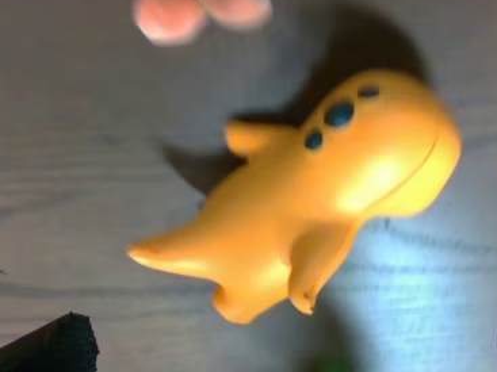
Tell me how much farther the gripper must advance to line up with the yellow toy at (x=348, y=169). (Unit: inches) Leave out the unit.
3.5
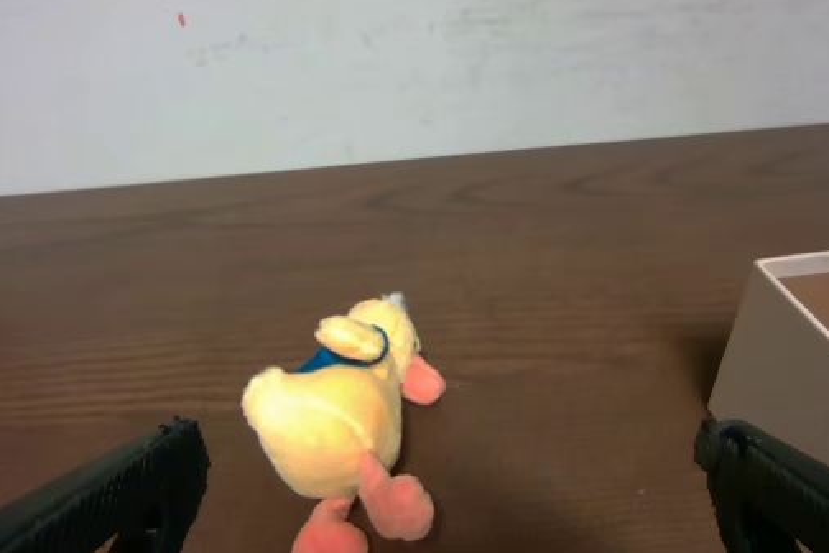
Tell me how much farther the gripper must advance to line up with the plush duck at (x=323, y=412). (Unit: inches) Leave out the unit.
4.6
